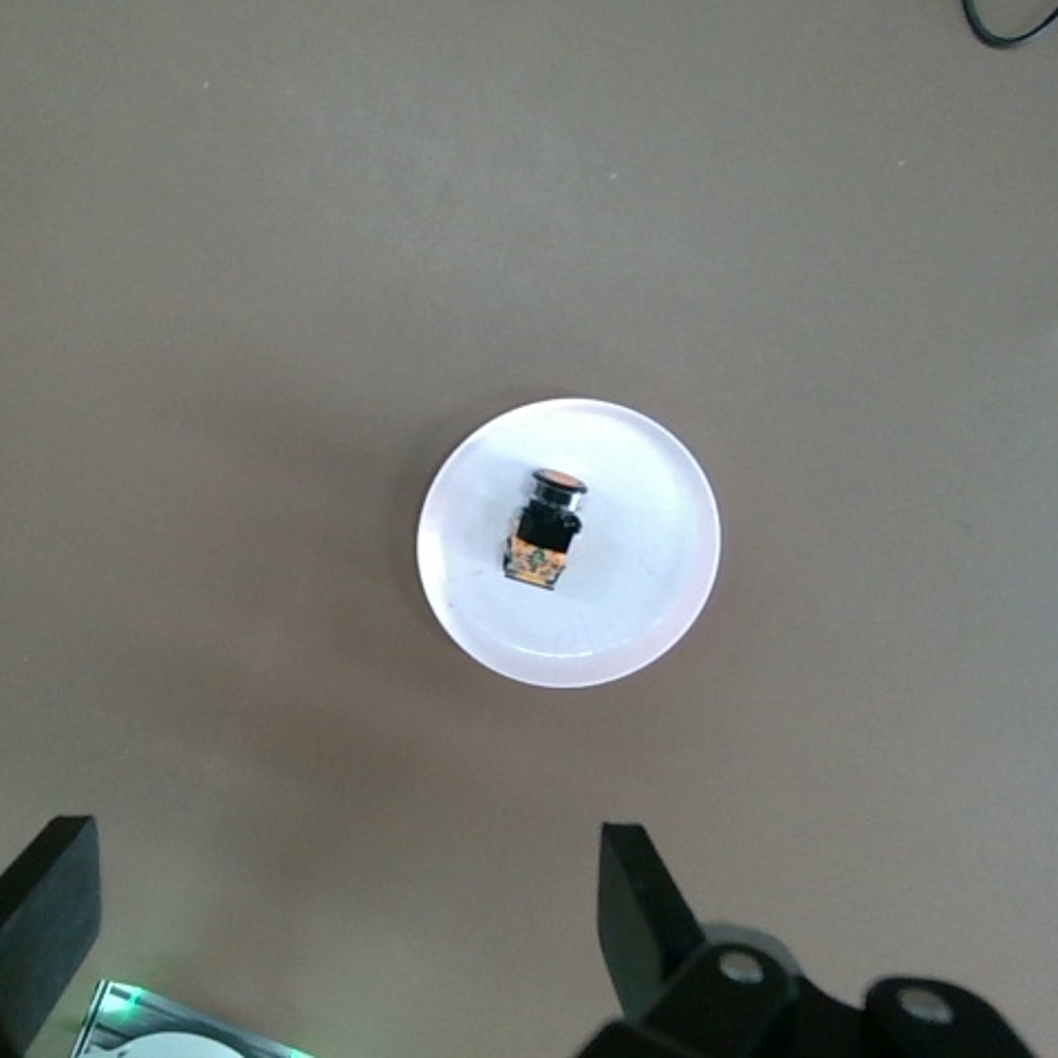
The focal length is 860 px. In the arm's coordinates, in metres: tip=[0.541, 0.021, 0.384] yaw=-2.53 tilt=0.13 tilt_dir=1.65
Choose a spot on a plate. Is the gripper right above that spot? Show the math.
Plate: at (631, 594)
Where the gripper would land: (430, 490)
Offset right in the picture ≈ 0.128 m
Offset up in the picture ≈ -0.070 m
Picture right, in the arm's axes = (cos(yaw), sin(yaw)) = (cos(-2.53), sin(-2.53)) = (-0.819, -0.574)
Picture up, in the arm's axes = (-sin(yaw), cos(yaw)) = (0.574, -0.819)
Move = offset right × picture right + offset up × picture up = 0.128 × (-0.819, -0.574) + (-0.070) × (0.574, -0.819) = (-0.145, -0.016) m
Goal = tip + move = (0.541, 0.021) + (-0.145, -0.016) = (0.396, 0.005) m
Length of the move = √((-0.145)² + (-0.016)²) = 0.146 m
Lined up (within 0.02 m)? 0.146 ≥ 0.02, so no
